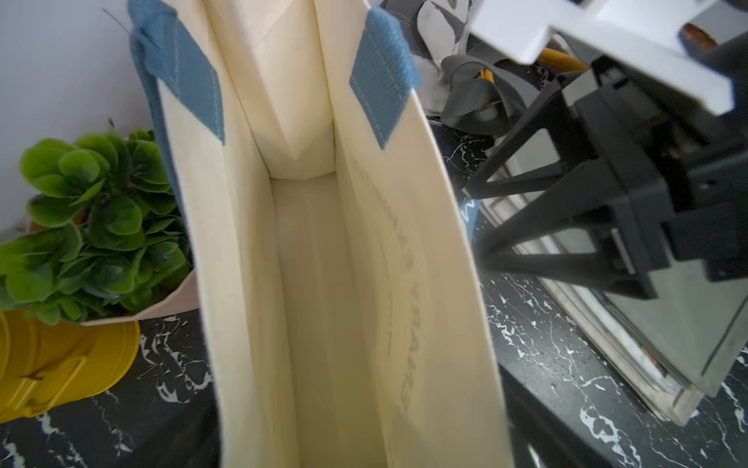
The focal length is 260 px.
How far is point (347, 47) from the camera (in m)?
0.127
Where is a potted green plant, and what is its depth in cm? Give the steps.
Pixel: (102, 262)
Opposite edges: (76, 140), (100, 318)
Span in pixels = √((100 - 76)² + (318 - 140)²) = 180 px
Physical span ≈ 10.6 cm
Distance = focal length · physical span / span in pixels = 260 · 10.6 / 180 = 15.3 cm
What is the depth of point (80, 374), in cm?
21.9
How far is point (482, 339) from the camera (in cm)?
7.0
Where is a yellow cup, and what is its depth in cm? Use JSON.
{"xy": [63, 363], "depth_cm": 20.3}
